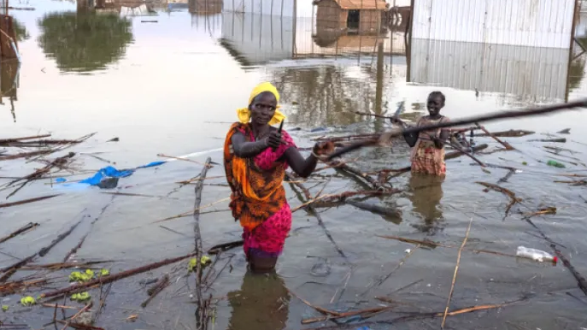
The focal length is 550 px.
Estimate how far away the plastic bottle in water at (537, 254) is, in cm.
412.1
